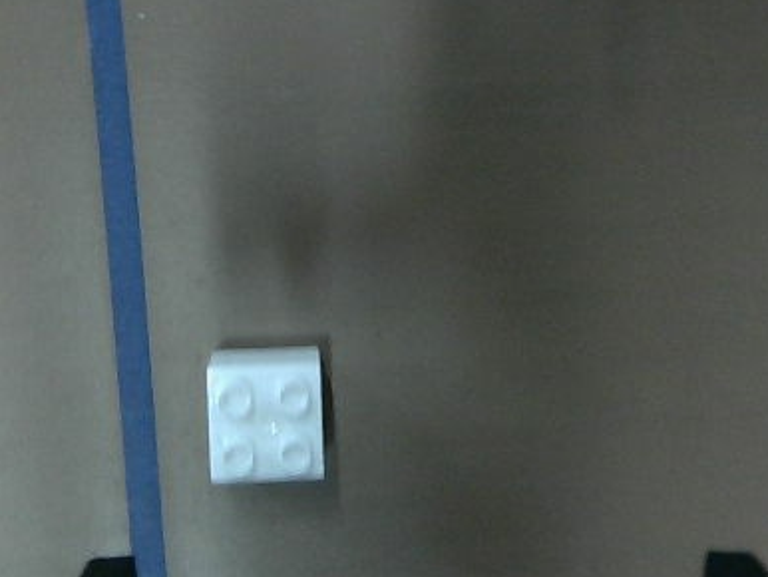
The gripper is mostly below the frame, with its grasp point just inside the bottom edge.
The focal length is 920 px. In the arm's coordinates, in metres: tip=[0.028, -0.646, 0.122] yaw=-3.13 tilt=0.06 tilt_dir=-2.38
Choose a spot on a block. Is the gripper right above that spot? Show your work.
Block: at (265, 436)
Where the gripper would land: (381, 394)
Gap right in the image ≈ -0.034 m
Gap up in the image ≈ -0.007 m
Image right, in the arm's axes = (cos(yaw), sin(yaw)) = (cos(-3.13), sin(-3.13)) = (-1.000, -0.012)
Image up, in the arm's axes = (-sin(yaw), cos(yaw)) = (0.012, -1.000)
Move = gap right · image right + gap up · image up = -0.034 · (-1.000, -0.012) + (-0.007) · (0.012, -1.000) = (0.034, 0.007) m
Goal = tip + move = (0.028, -0.646) + (0.034, 0.007) = (0.062, -0.639) m
Distance to move = √(0.034² + 0.007²) = 0.035 m
Lined up (within 0.02 m)? 0.035 ≥ 0.02, so no
